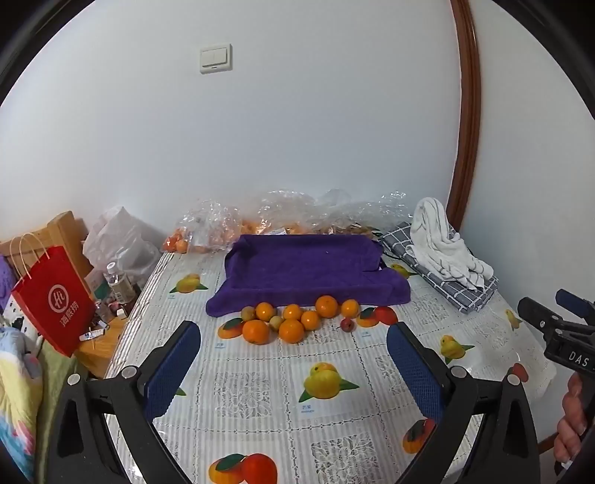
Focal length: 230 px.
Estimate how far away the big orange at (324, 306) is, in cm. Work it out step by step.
Real size: about 4.0 cm
Opposite edges: (315, 306), (338, 306)
Apparent size = 338 - 315 = 23 px
Depth = focal length * real size / apparent size = 230 * 4.0 / 23 = 40.0 cm
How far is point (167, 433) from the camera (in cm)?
20.2
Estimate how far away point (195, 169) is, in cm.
58.3
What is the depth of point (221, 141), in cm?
54.7
